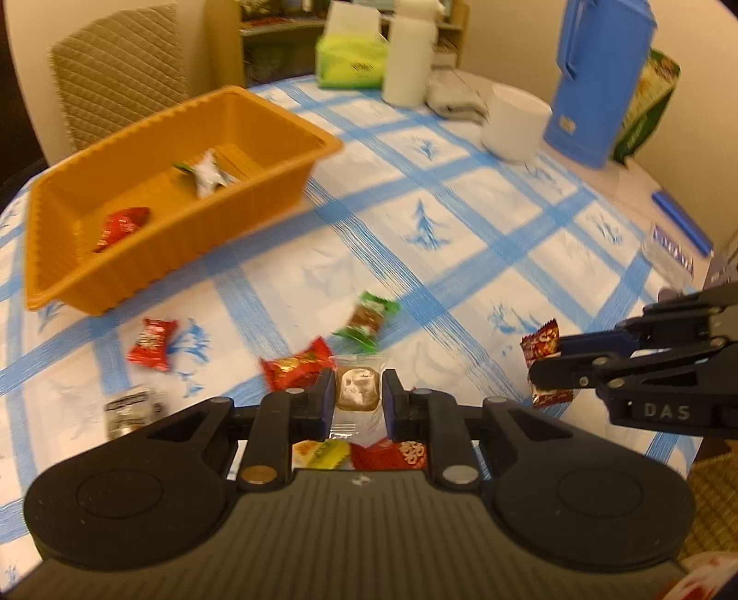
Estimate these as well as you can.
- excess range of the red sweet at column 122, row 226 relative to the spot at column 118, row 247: 0.057 m.
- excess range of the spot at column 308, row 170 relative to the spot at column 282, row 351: 0.056 m.
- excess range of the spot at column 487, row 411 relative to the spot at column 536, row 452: 0.027 m.
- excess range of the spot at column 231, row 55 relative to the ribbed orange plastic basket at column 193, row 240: 0.551 m.
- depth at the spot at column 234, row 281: 0.253 m.
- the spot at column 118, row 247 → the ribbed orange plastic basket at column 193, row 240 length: 0.068 m.
